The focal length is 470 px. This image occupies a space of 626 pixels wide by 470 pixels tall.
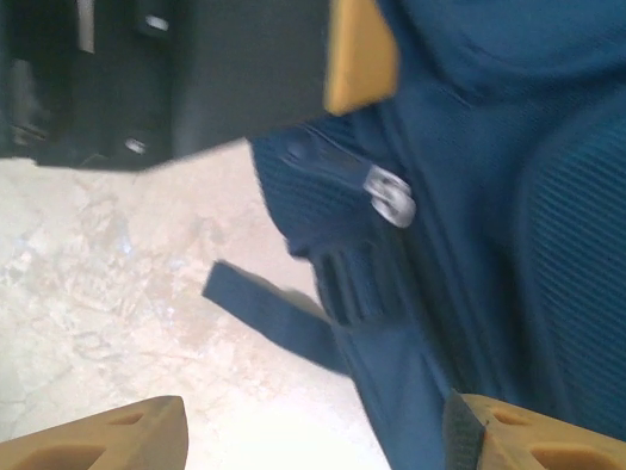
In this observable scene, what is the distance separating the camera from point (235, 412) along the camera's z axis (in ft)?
0.924

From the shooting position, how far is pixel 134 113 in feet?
0.317

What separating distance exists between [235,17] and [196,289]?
9.39 inches

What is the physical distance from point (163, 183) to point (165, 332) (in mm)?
107

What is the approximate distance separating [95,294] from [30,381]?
0.306 ft

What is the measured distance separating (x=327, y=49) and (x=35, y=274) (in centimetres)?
37.1

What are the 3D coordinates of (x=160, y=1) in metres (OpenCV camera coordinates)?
(-0.030, -0.046, 0.094)

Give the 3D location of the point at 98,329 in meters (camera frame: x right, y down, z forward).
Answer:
(-0.158, 0.070, 0.343)

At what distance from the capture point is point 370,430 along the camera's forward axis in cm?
24.4

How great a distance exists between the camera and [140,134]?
98mm

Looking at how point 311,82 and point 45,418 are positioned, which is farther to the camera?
point 45,418

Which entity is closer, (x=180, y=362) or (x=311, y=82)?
(x=311, y=82)

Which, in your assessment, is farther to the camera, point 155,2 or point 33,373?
point 33,373

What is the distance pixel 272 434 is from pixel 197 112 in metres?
0.221

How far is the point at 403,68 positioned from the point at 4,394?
40.9cm

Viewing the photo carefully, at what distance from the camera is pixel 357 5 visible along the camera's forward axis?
0.108 meters

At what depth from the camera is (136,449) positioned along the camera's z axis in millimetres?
70

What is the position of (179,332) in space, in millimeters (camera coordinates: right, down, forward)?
(-89, 65, 311)

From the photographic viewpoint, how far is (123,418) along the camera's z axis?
80 millimetres

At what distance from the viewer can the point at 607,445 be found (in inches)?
2.73

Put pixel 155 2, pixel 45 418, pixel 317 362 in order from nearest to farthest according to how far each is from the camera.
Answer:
pixel 155 2 → pixel 317 362 → pixel 45 418

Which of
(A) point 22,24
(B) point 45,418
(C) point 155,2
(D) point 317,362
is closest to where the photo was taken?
(A) point 22,24

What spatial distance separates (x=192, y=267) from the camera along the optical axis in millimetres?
316
